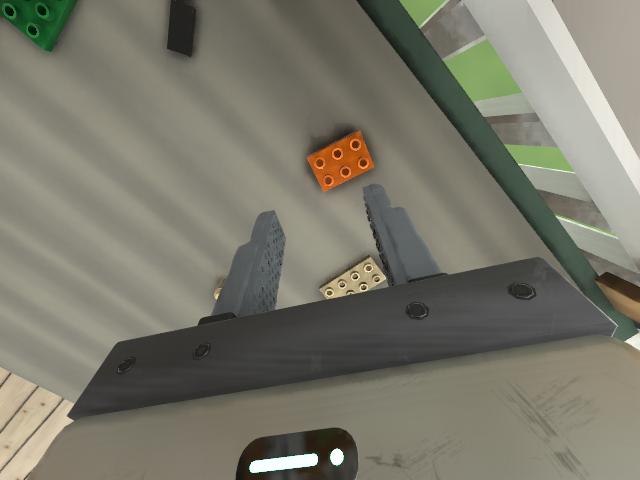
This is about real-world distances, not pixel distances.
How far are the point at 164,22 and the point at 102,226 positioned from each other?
184mm

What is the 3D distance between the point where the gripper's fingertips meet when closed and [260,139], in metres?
0.123

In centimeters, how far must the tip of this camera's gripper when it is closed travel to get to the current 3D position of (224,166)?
13.6

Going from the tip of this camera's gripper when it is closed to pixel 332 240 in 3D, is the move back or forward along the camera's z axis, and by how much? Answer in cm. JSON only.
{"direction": "forward", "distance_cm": 12.1}

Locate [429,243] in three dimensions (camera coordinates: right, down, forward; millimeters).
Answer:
(111, 4, 278)

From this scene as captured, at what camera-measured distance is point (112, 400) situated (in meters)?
0.061

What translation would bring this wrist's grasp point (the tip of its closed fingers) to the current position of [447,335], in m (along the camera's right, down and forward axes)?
(0.023, 0.033, -0.100)

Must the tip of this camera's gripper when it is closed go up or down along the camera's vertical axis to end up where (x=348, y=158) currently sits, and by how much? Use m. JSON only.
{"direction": "up", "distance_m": 0.053}

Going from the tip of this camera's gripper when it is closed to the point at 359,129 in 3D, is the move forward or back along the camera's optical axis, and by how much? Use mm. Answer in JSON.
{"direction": "forward", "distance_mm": 84}

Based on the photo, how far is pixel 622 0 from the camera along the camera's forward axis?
0.160m

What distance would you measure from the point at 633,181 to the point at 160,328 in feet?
1.477

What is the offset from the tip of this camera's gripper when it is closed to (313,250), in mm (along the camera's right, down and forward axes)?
(-8, 25, 125)

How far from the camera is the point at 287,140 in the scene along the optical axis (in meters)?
0.238

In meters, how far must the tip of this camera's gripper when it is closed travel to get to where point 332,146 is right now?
0.094

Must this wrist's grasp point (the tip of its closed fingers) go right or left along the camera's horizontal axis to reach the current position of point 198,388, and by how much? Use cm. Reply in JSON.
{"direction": "left", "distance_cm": 2.6}

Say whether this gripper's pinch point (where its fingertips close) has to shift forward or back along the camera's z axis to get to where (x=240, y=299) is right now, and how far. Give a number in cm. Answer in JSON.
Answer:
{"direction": "back", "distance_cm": 5.7}

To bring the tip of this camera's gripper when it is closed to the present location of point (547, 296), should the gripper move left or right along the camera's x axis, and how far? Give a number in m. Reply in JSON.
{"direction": "right", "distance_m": 0.043}

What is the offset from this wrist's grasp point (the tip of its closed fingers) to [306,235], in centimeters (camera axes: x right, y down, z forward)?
(-1.4, 1.0, 11.9)

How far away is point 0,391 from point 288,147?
2.248 m

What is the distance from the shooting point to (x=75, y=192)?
0.249 m
